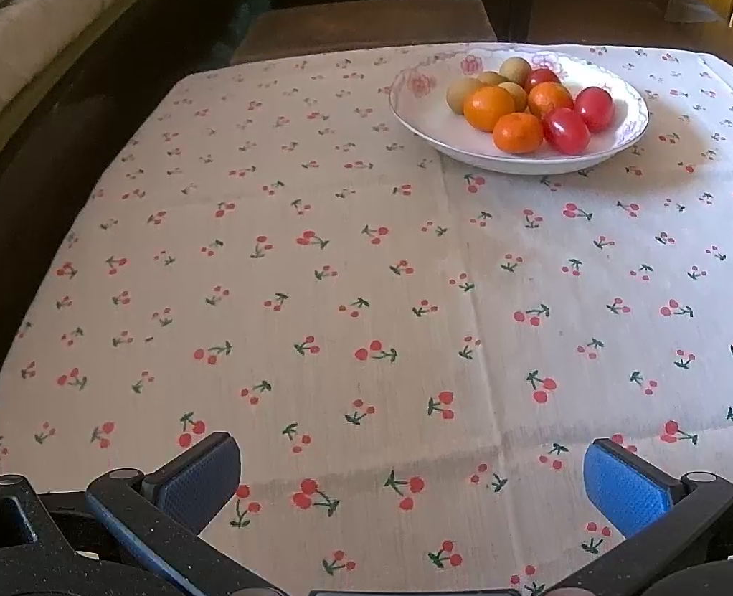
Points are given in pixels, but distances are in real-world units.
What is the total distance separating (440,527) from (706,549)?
0.443 ft

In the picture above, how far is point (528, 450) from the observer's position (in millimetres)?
211

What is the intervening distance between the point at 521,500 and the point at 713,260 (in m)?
0.191

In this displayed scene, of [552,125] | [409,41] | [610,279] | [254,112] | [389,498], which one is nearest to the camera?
[389,498]

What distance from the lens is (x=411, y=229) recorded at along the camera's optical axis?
0.308 meters

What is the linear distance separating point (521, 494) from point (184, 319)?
0.188m

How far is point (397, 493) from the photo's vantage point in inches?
8.06

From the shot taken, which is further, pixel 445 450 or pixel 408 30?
pixel 408 30

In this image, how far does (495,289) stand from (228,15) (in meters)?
0.743

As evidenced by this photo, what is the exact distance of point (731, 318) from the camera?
0.788 ft

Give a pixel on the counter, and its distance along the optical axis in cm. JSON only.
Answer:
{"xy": [346, 280], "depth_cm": 28.5}

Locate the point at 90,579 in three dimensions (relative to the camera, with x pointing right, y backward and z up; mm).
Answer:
(-39, -60, -38)

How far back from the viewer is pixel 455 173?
1.117 ft

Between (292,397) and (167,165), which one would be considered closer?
(292,397)

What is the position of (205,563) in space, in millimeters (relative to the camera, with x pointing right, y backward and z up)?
(-24, -69, -38)

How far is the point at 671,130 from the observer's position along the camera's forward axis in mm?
361

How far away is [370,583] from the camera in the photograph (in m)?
0.181

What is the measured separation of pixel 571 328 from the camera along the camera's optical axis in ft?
0.822

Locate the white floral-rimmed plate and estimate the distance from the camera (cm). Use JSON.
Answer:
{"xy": [440, 122], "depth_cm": 37.1}
